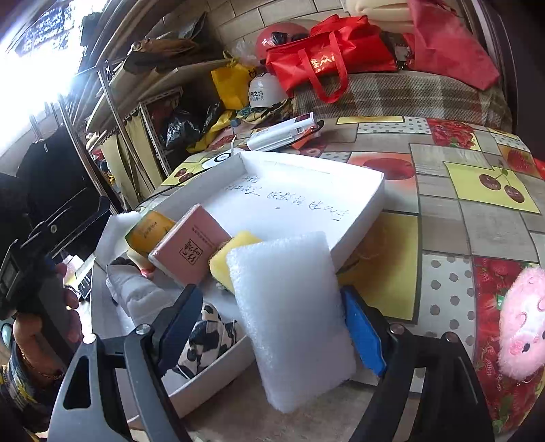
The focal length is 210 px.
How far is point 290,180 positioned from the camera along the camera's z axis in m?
0.279

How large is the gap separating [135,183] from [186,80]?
84.6 centimetres

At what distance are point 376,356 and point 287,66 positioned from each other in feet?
2.398

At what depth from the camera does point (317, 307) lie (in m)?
0.095

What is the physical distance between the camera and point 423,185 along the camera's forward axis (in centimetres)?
20.6

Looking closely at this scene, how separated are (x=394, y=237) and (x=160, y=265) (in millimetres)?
210

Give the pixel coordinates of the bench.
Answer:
(477,218)

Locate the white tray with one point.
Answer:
(361,204)

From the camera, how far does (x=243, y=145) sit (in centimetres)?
51.8

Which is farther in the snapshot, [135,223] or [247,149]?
[247,149]

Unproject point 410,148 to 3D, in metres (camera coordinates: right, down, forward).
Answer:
(0.238, -0.139, 0.280)

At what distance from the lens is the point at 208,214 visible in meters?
0.193

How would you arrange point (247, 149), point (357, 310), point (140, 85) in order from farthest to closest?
point (140, 85), point (247, 149), point (357, 310)

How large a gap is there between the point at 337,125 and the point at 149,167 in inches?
42.10

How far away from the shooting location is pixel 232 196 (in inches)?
12.11

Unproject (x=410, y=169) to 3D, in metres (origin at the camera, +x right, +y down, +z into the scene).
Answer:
(0.196, -0.085, 0.238)

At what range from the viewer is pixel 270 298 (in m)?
0.093

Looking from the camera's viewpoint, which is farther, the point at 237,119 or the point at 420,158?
the point at 237,119

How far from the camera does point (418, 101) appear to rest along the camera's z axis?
1.307ft
